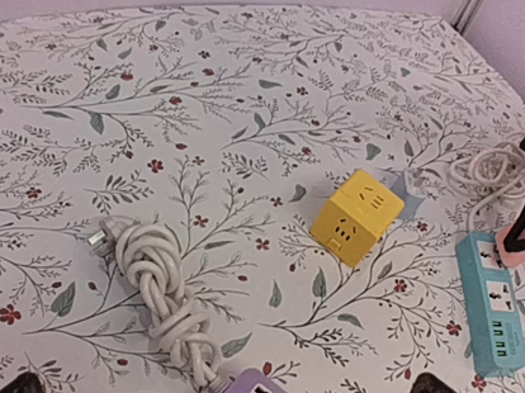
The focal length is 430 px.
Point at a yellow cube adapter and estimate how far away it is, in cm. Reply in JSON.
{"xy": [354, 218], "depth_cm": 36.8}
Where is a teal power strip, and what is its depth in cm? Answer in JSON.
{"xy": [496, 326], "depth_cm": 35.5}
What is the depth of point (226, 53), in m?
0.59
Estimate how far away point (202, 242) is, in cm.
39.6
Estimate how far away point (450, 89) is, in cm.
65.2
